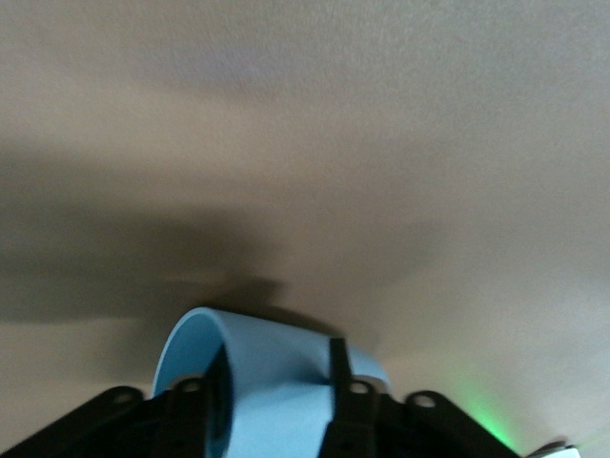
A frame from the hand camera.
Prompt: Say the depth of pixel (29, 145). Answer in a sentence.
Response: From the lens, pixel (29, 145) is about 10.8 cm away.

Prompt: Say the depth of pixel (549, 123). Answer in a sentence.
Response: From the lens, pixel (549, 123) is about 15.7 cm away.

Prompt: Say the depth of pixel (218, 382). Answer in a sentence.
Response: From the lens, pixel (218, 382) is about 12.6 cm away.

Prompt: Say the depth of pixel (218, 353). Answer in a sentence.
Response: From the lens, pixel (218, 353) is about 14.6 cm away.

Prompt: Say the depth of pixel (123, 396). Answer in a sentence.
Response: From the lens, pixel (123, 396) is about 10.9 cm away.

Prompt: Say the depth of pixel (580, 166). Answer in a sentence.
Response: From the lens, pixel (580, 166) is about 18.0 cm away.

